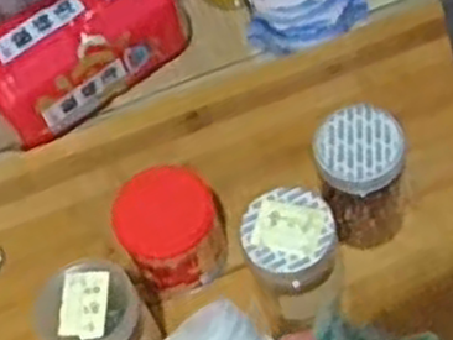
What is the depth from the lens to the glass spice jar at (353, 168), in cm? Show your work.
Opposite edges: (347, 106), (385, 243)
Actual size parallel to the image plane ≈ 9.6 cm
Apparent size = √((385 - 347)² + (243 - 106)²) = 142 px
Focal length ≈ 940 px
Depth = focal length × actual size / apparent size = 940 × 9.6 / 142 = 63.5 cm
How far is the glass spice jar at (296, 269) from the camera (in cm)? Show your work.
Opposite edges: (289, 188), (289, 333)
Actual size parallel to the image plane ≈ 9.3 cm
Apparent size = 333 - 188 = 145 px
Depth = focal length × actual size / apparent size = 940 × 9.3 / 145 = 60.3 cm
